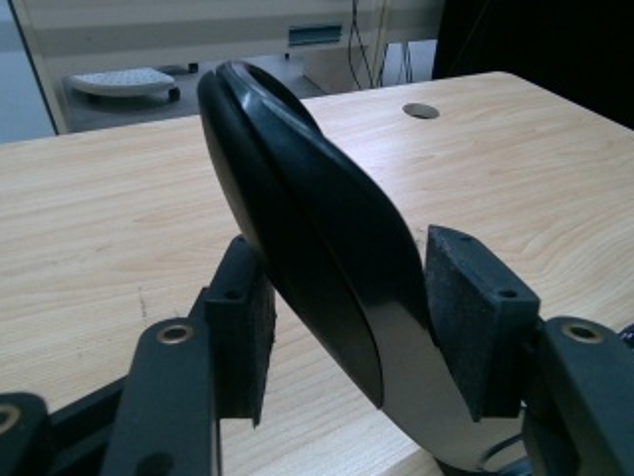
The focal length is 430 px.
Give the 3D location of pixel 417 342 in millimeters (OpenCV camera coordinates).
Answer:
(20, 21, 86)

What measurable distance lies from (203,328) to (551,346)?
2.17 inches

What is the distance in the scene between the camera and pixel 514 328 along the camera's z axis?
7.2 cm

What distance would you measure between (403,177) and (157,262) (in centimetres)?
26.0

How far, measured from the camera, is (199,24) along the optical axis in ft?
4.590

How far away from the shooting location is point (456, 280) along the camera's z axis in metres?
0.085

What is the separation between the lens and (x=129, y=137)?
1.547 feet

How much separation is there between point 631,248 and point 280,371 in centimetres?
34.0

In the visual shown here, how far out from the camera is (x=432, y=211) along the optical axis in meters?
0.414

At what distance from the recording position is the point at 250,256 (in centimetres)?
9.1

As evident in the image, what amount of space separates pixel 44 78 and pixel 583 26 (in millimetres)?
1553

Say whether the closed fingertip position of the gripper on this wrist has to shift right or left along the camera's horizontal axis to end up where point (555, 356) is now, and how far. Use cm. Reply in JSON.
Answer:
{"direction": "right", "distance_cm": 2.9}

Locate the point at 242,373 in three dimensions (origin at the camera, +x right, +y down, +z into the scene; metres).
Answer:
(-0.013, 0.024, 0.077)

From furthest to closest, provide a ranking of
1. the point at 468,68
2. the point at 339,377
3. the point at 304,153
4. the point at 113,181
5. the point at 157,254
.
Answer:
1. the point at 468,68
2. the point at 113,181
3. the point at 157,254
4. the point at 339,377
5. the point at 304,153

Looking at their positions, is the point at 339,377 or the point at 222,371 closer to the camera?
the point at 222,371

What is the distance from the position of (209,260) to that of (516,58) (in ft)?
4.839

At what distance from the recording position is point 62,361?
0.263 m

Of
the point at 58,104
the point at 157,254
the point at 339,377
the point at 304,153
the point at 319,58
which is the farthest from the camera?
the point at 319,58

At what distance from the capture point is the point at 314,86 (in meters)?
2.120

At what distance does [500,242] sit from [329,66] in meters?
1.763

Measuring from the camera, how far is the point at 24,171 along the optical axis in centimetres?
41.0

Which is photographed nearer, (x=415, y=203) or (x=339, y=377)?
(x=339, y=377)

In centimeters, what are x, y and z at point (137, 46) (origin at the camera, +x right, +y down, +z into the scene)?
(-56.7, -60.4, 133.6)

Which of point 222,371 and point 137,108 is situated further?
point 137,108

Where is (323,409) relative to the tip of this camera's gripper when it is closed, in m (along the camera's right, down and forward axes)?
(-0.003, 0.095, 0.142)

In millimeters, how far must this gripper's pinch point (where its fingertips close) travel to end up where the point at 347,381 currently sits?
179

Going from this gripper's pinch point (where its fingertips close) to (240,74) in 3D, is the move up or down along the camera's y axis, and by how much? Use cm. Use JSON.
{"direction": "up", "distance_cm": 3.5}
